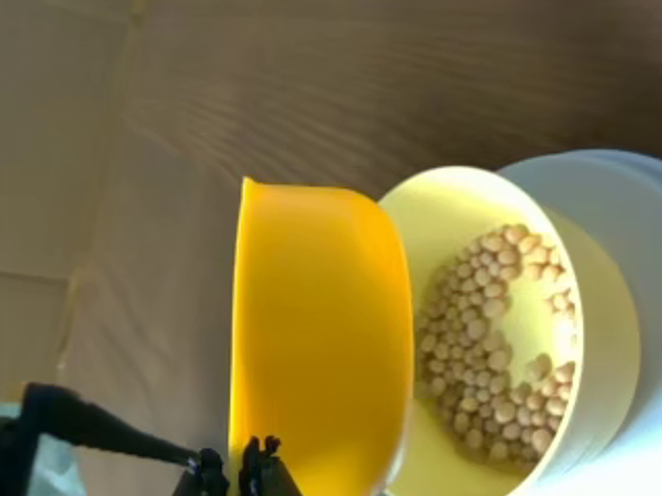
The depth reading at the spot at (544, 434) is 24.2 centimetres.
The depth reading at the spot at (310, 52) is 50.5 centimetres.
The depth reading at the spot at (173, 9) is 77.5 centimetres.
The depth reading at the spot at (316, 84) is 49.3 centimetres.
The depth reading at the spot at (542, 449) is 24.1 centimetres.
